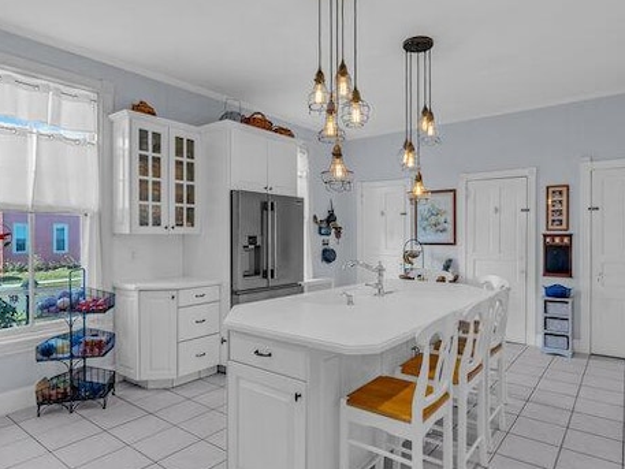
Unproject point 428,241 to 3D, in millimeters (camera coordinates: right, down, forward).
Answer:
(1597, 90, 5548)

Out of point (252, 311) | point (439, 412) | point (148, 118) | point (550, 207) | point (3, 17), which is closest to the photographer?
point (439, 412)

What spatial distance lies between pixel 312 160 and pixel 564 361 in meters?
3.96

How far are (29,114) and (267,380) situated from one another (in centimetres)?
291

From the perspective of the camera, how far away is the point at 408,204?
579 cm

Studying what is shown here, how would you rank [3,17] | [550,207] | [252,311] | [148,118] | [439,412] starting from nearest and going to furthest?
[439,412], [252,311], [3,17], [148,118], [550,207]

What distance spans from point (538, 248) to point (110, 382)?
4530 mm

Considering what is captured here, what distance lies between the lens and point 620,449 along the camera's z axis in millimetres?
2490

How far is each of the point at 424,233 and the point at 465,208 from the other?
0.66 m

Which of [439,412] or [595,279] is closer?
[439,412]

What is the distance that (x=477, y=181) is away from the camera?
509 centimetres

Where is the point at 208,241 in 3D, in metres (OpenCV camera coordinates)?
(-1.01, 0.06, 4.17)

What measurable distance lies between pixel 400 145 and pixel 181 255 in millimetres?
3378

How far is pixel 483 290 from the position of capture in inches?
120

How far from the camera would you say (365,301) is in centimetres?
263

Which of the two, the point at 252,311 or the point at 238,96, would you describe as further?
the point at 238,96

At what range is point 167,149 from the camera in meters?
3.96

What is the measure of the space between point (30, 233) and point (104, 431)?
165 centimetres

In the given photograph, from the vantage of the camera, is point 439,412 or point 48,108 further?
point 48,108

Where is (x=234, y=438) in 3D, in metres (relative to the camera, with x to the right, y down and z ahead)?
(-0.38, 1.01, 2.12)

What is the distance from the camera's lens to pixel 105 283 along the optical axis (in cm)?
383

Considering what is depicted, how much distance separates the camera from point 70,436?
114 inches

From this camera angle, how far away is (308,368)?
5.92 feet
